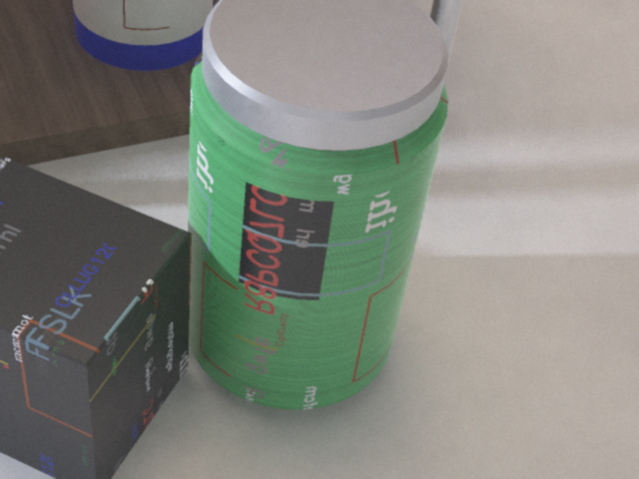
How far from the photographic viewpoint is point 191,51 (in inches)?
21.05

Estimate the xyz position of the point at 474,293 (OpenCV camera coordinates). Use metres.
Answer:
(0.066, 0.023, 0.472)

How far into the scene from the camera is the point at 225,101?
1.084ft

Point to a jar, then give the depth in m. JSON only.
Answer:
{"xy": [308, 190], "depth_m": 0.333}

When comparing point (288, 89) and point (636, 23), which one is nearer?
point (288, 89)

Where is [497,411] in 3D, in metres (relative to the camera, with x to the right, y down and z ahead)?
(0.069, 0.067, 0.430)

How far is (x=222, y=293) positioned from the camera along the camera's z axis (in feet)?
1.252

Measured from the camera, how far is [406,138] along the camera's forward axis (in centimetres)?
33.7

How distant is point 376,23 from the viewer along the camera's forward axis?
350 mm

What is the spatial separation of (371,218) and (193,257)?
7.7 cm

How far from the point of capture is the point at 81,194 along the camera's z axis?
0.381 meters

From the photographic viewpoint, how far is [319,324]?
379 millimetres

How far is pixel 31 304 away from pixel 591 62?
363 millimetres

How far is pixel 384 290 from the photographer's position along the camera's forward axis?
38.3cm

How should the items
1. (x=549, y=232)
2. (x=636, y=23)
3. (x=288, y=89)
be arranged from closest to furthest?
(x=288, y=89) → (x=549, y=232) → (x=636, y=23)

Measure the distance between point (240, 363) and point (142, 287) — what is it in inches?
2.42

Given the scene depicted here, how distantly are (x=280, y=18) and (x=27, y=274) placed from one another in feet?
0.374
